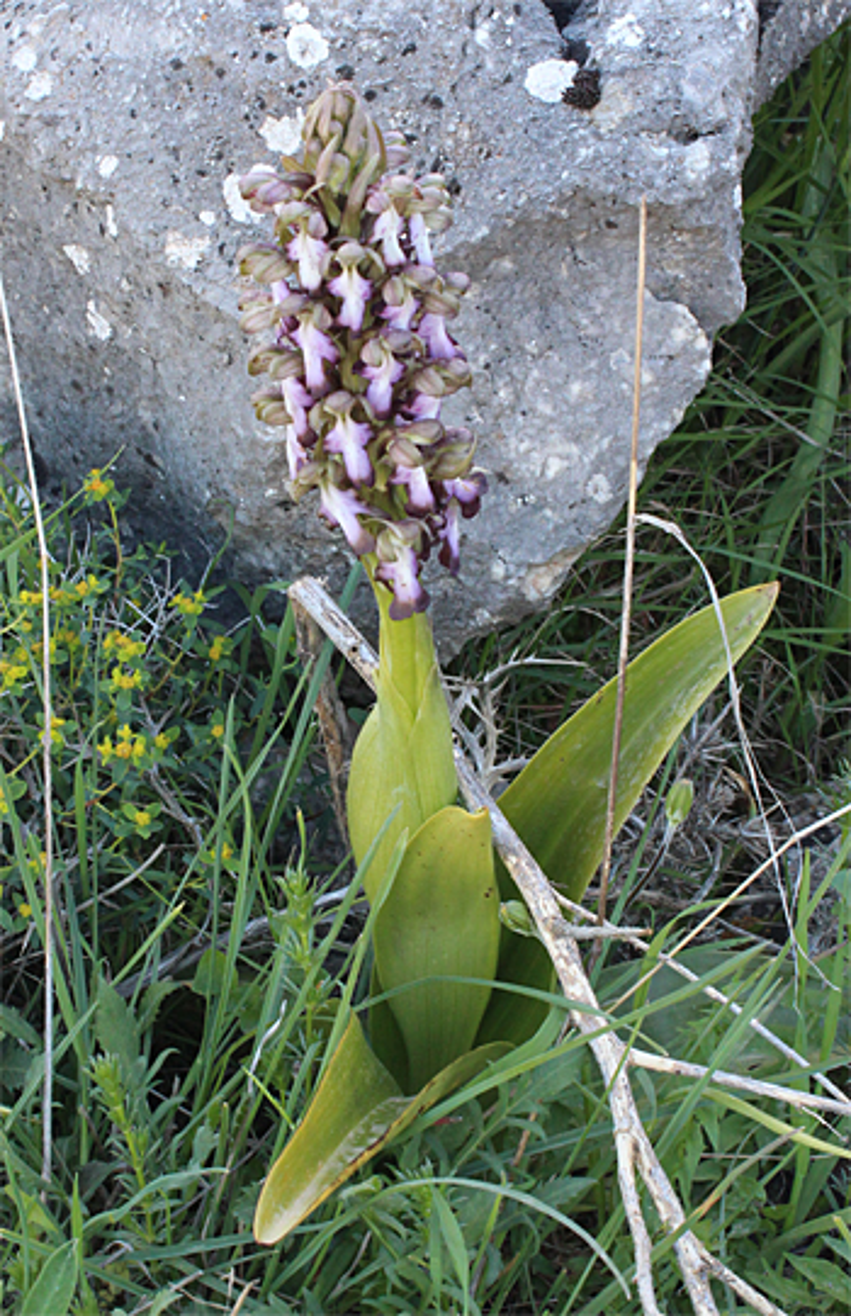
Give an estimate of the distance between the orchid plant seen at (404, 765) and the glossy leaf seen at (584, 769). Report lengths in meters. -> 0.103
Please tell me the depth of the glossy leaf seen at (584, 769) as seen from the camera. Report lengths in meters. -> 0.767
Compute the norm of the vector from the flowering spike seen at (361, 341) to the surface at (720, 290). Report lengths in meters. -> 0.368
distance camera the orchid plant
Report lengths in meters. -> 0.710
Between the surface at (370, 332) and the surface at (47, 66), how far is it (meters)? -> 0.427
